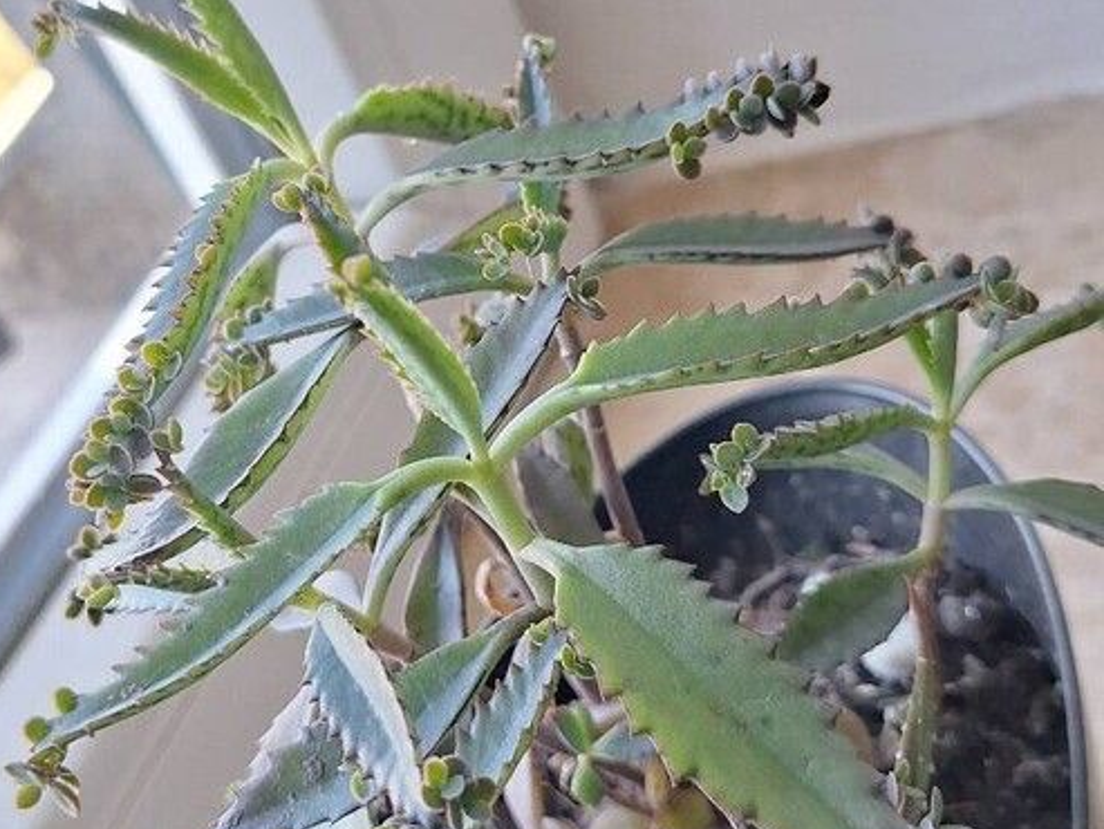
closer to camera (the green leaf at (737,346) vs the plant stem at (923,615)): the green leaf
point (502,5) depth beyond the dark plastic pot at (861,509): 179 millimetres
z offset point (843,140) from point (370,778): 411 millimetres
